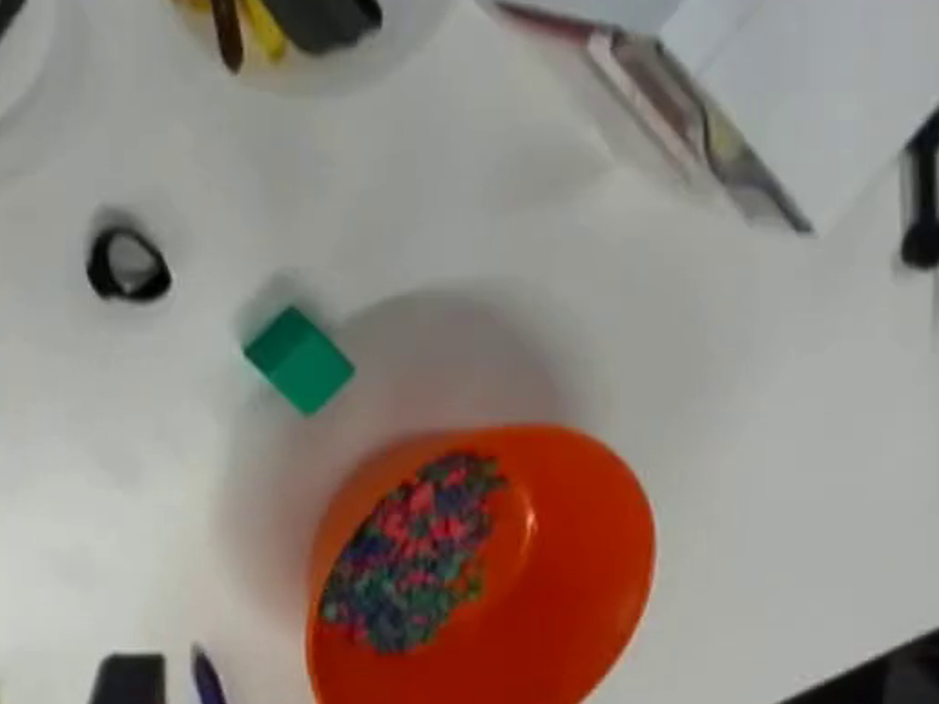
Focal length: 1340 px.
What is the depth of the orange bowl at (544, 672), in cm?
63.3
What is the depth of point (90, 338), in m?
0.536
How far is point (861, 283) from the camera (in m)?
0.675
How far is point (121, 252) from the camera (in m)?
0.520
